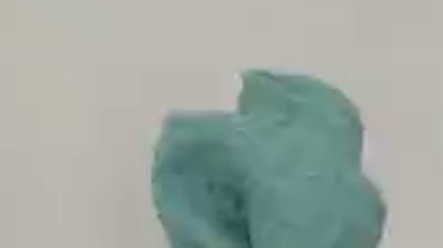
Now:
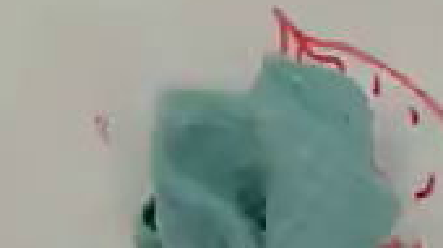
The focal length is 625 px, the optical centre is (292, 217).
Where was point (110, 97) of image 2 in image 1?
out of view
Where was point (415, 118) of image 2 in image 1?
out of view
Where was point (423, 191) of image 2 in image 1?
out of view
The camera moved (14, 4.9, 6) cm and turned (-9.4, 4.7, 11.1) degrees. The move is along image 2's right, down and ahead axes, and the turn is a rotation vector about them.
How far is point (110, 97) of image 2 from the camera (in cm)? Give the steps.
Match in image 1: out of view, so can't triangulate
Depth ≈ 24.4 cm
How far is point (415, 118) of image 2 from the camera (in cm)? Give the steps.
Match in image 1: out of view, so can't triangulate
Depth ≈ 22.9 cm
